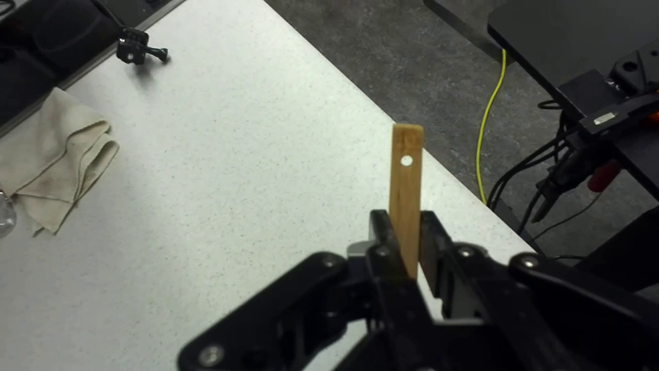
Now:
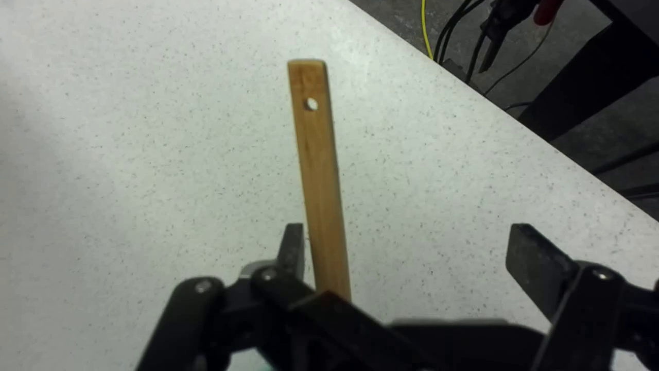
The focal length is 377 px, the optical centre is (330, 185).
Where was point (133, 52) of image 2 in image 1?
[235, 155]
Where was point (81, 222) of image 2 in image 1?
[150, 288]
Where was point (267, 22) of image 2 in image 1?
[351, 152]
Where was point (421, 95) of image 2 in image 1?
[478, 239]
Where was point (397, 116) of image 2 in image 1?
hidden
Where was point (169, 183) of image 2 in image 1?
[236, 269]
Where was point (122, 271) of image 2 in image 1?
[171, 343]
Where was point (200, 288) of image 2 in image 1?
on the gripper
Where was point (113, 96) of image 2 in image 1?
[209, 185]
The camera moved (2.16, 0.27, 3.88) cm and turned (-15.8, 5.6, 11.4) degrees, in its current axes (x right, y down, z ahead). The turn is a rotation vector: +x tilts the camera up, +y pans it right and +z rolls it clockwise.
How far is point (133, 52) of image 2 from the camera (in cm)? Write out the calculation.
Same point in image 1: (235, 155)
Lens distortion: small
With the camera's turn undone = (235, 155) rotated by (15.8, -5.6, -11.4) degrees = (173, 69)
Disparity in x = 173 - 133 = 40 px
Pixels from centre = 173 - 330 = -157 px
Depth = (focal length · move right - pixels from centre · move ahead) / disparity = (377 · 2.16 - (-157) · 3.88) / 40 = (814.32 - (-609.16)) / 40 = 1423.48 / 40 = 35.6 cm
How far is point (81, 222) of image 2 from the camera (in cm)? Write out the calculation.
Same point in image 1: (150, 288)
Lens distortion: small
With the camera's turn undone = (150, 288) rotated by (15.8, -5.6, -11.4) degrees = (127, 221)
Disparity in x = 127 - 81 = 46 px
Pixels from centre = 127 - 330 = -203 px
Depth = (focal length · move right - pixels from centre · move ahead) / disparity = (377 · 2.16 - (-203) · 3.88) / 46 = (814.32 - (-787.64)) / 46 = 1601.96 / 46 = 34.8 cm
